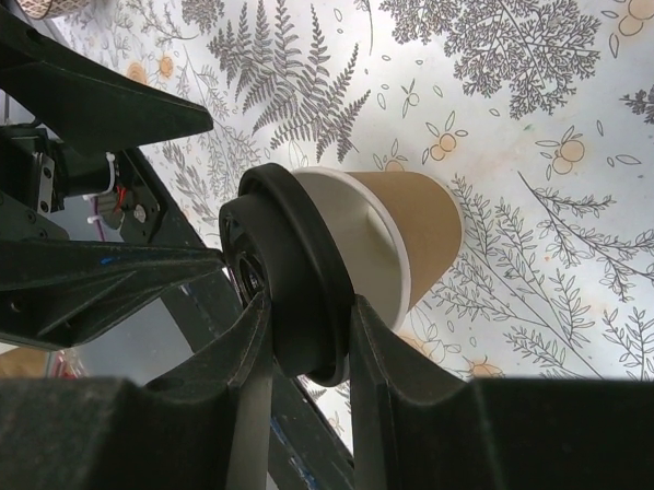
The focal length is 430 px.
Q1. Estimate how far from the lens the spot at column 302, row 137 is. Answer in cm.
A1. Roughly 29.9 centimetres

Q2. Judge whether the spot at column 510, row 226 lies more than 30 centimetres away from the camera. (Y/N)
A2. N

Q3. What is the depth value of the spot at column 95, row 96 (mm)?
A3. Roughly 196 millimetres

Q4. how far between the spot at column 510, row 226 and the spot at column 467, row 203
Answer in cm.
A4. Roughly 2.6 centimetres

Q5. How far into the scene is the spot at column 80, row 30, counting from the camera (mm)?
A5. Roughly 462 millimetres

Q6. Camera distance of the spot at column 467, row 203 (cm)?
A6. Roughly 23.7 centimetres

